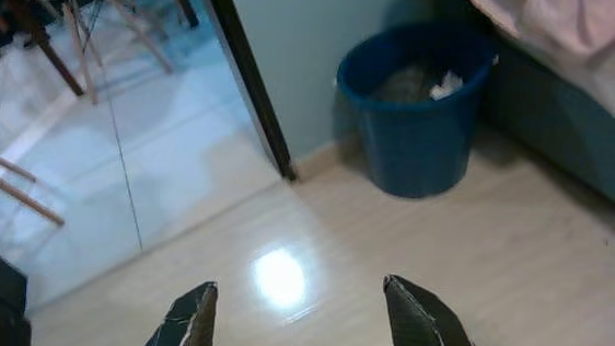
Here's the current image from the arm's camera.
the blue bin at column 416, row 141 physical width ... 27.2 cm
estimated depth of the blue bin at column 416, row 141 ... 86.7 cm
